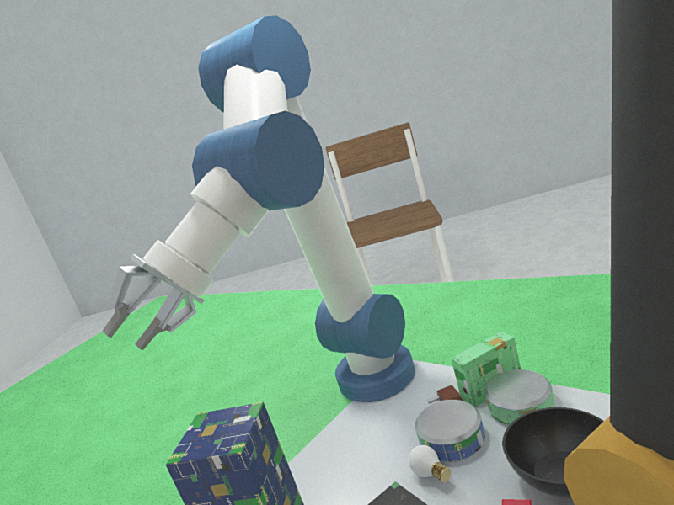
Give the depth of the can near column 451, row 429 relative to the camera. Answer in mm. 619 millimeters
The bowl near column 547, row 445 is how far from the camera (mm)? 582 millimeters
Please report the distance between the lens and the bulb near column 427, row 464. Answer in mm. 587 millimeters
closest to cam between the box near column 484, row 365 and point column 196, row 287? Point column 196, row 287
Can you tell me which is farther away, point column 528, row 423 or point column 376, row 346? Point column 376, row 346
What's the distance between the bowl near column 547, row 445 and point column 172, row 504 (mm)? 503 millimeters
